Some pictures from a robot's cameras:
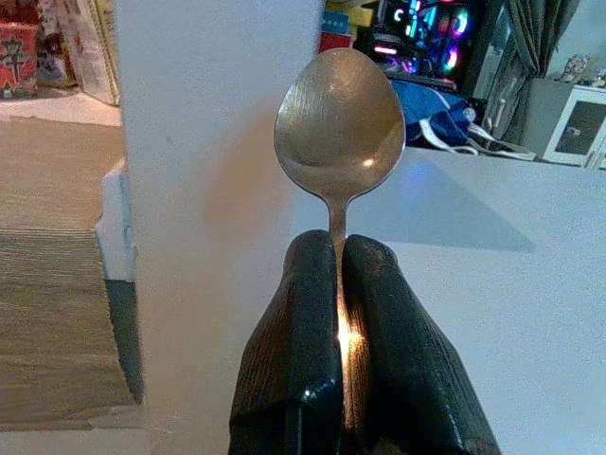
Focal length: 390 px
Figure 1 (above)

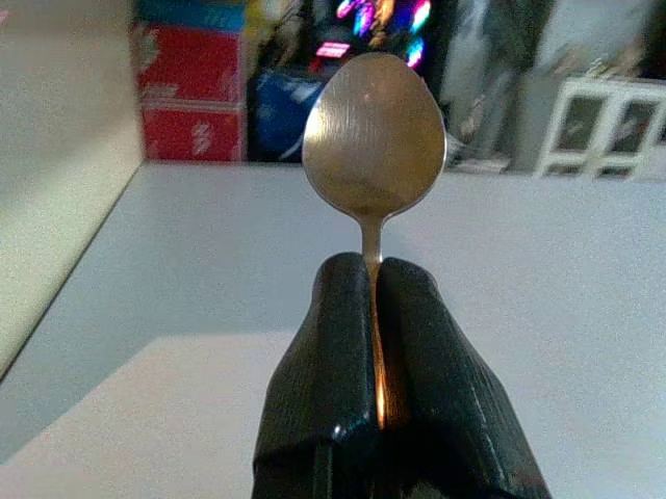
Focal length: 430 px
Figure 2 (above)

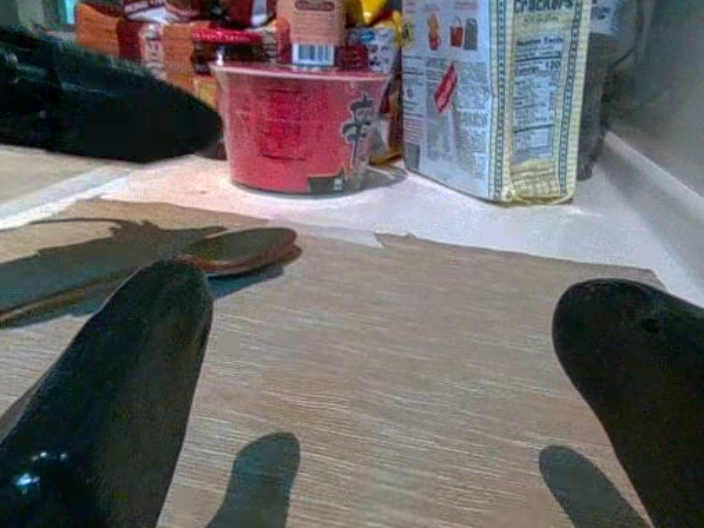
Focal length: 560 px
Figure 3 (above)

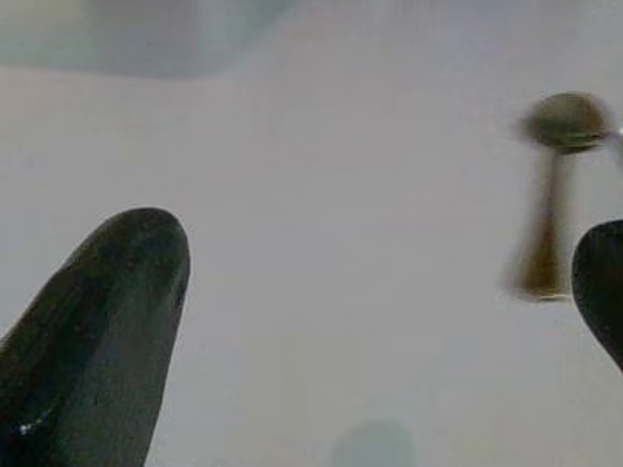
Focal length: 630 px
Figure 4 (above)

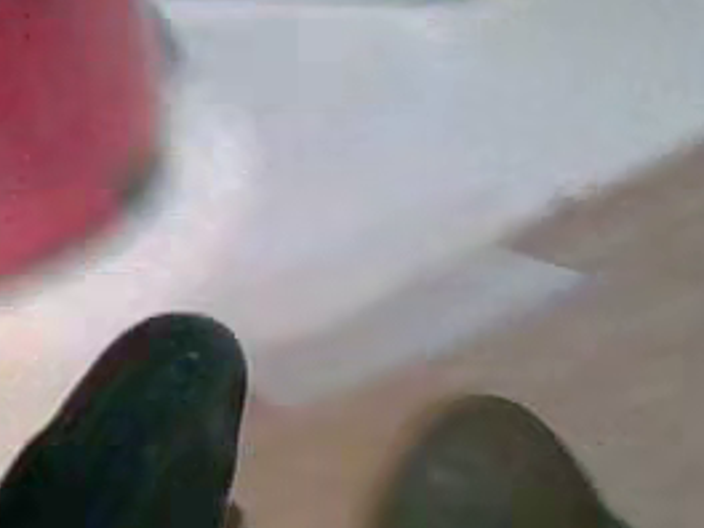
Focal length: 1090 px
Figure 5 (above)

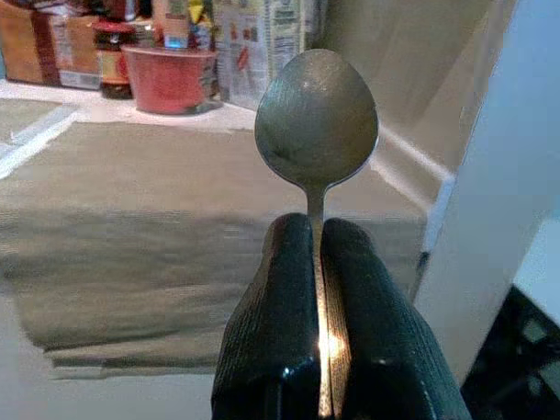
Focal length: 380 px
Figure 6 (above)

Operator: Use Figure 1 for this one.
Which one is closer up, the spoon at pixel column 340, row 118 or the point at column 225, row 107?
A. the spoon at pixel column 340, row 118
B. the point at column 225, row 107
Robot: A. the spoon at pixel column 340, row 118
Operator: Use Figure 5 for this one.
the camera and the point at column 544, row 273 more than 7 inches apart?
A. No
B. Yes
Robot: B. Yes
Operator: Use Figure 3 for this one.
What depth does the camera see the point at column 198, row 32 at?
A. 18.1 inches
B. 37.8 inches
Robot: A. 18.1 inches
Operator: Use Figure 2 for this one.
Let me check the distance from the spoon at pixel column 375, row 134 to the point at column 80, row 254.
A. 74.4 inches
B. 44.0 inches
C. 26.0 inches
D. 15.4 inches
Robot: D. 15.4 inches
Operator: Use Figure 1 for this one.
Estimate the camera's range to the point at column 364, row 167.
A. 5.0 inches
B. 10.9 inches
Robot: A. 5.0 inches
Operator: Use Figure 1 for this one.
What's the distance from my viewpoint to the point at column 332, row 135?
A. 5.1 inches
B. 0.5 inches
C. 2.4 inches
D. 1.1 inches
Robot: A. 5.1 inches
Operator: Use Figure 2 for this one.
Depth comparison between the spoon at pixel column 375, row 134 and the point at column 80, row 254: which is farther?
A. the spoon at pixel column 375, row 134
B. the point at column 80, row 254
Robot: B. the point at column 80, row 254
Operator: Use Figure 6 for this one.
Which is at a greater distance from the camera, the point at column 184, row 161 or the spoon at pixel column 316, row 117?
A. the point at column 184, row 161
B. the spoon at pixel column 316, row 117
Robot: A. the point at column 184, row 161
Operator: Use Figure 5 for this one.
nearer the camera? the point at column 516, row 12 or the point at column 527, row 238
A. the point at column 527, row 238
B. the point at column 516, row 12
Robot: A. the point at column 527, row 238
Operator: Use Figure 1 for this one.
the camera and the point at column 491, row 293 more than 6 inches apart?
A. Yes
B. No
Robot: A. Yes
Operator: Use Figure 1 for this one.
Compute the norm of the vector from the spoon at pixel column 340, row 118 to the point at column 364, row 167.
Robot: 0.8 inches
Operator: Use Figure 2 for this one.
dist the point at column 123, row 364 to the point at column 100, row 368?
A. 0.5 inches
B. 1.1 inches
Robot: A. 0.5 inches
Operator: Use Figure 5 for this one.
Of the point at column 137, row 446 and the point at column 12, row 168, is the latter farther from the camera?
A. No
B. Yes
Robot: B. Yes
